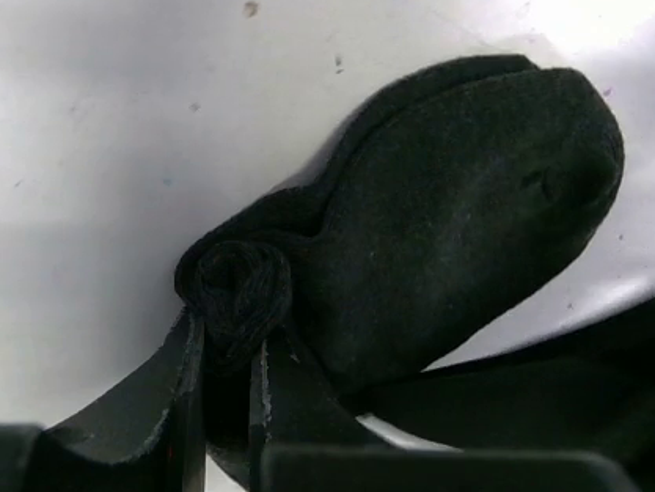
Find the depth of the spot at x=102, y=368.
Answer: 14.7 centimetres
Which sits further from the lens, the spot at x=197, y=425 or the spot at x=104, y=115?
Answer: the spot at x=104, y=115
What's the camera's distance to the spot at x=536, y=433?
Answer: 18.0 centimetres
